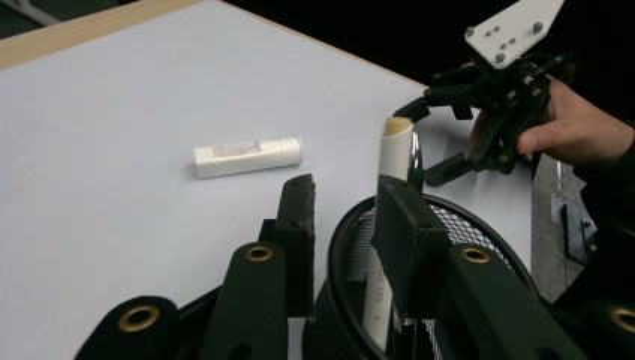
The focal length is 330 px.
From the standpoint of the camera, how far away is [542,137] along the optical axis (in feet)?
0.900

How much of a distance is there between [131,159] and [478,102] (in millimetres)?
320

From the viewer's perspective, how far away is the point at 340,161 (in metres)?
0.314

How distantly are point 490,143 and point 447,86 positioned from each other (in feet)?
0.281

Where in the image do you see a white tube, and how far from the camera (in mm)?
(394, 153), 126 mm

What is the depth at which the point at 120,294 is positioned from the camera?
0.197m

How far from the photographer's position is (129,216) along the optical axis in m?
0.233

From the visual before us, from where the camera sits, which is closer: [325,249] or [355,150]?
[325,249]

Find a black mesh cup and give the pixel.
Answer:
(479, 234)

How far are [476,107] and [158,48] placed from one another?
36.7 centimetres

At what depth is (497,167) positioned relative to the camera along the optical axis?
0.278 meters

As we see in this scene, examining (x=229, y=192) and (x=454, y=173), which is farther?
(x=454, y=173)

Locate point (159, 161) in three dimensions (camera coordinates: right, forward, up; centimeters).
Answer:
(-13.3, 27.3, 1.6)

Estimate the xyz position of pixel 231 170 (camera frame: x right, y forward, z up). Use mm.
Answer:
(-72, 270, 8)

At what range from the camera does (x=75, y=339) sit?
0.583 feet

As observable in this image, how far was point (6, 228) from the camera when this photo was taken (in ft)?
0.695

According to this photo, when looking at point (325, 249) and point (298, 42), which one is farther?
point (298, 42)

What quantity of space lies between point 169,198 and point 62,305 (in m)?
0.092

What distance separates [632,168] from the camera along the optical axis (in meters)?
0.290
